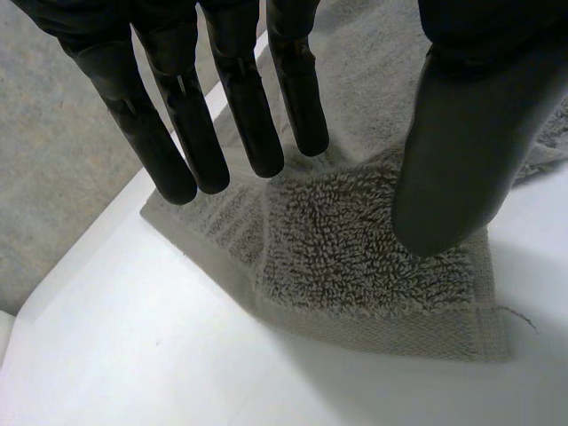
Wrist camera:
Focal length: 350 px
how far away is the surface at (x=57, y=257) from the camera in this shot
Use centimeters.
58.3

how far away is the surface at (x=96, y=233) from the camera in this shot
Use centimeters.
53.3

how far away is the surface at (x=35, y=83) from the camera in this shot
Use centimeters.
51.6

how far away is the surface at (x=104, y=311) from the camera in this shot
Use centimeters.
33.3

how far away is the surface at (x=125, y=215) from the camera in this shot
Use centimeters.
48.6

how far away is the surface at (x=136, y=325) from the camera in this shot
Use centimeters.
27.8

